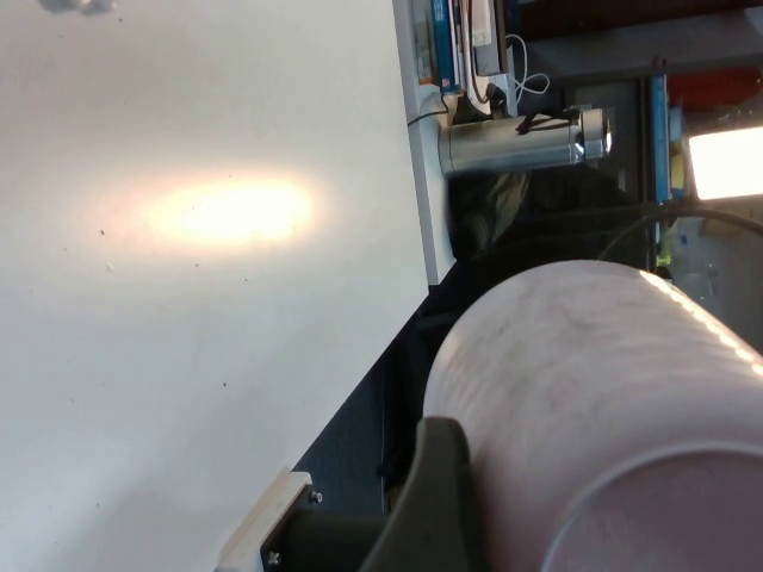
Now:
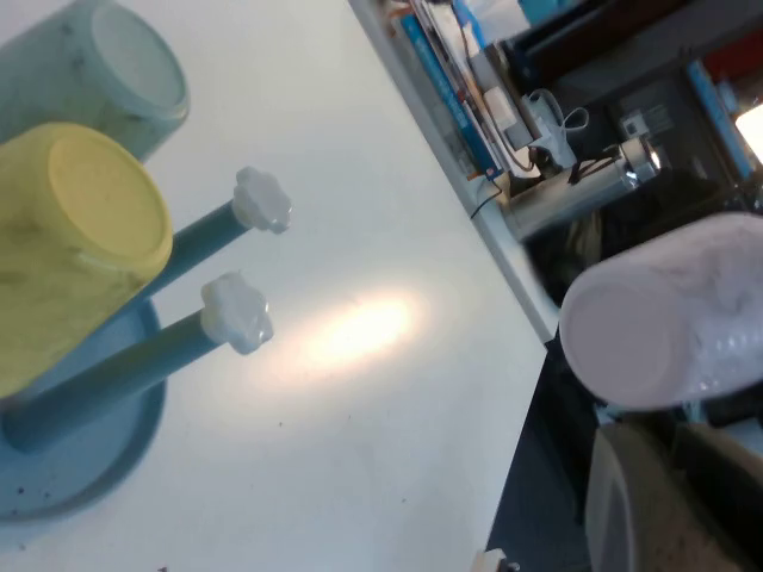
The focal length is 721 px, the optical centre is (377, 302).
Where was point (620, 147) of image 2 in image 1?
[581, 112]
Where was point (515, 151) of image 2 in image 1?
[477, 76]
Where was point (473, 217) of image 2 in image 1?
[411, 125]
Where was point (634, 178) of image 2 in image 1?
[581, 151]
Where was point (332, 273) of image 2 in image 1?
[236, 95]
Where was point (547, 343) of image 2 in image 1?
[431, 287]
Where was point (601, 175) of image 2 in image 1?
[551, 135]
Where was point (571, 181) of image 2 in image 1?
[519, 130]
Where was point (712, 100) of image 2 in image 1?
[661, 120]
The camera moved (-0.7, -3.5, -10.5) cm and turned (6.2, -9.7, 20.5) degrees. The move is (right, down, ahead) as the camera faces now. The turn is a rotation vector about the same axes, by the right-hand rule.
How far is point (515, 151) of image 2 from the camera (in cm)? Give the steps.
In image 1: (477, 76)
Lens distortion: small
Without the rotation = (477, 76) rotated by (-6.2, 9.7, -20.5) degrees = (525, 111)
Shift in y = 111 - 151 = -40 px
Pixels from centre = 111 - 302 = -191 px
Depth = (focal length * move down - pixels from centre * move ahead) / shift = (721 * (-3.5) - (-191) * (-10.5)) / (-40) = (-2523.5 - 2005.5) / (-40) = -4529 / (-40) = 113.2 cm
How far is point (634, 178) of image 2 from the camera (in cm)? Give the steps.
In image 1: (581, 151)
Lens distortion: small
Without the rotation = (581, 151) rotated by (-6.2, 9.7, -20.5) degrees = (656, 138)
Shift in y = 138 - 178 = -40 px
Pixels from centre = 138 - 302 = -164 px
Depth = (focal length * move down - pixels from centre * move ahead) / shift = (721 * (-3.5) - (-164) * (-10.5)) / (-40) = (-2523.5 - 1722) / (-40) = -4245.5 / (-40) = 106.1 cm
